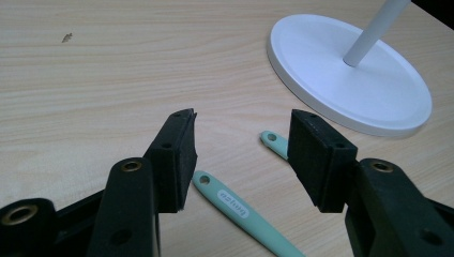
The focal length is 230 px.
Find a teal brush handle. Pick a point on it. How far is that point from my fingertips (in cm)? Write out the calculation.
Where the fingertips would meet: at (246, 144), depth: about 11.4 cm
Teal brush handle: at (224, 199), depth: about 15.5 cm
Forward = object depth - fingertip depth = 15.5 - 11.4 = 4.1 cm
Right of the fingertips: about -1.1 cm
Down from the fingertips: about 4.0 cm
Total distance = sqrt(forward^2 + right^2 + down^2) = sqrt(4.1^2 + (-1.1)^2 + 4.0^2) = 5.8 cm
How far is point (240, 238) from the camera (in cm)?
15.0
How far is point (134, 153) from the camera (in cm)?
16.7
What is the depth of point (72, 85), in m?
0.190
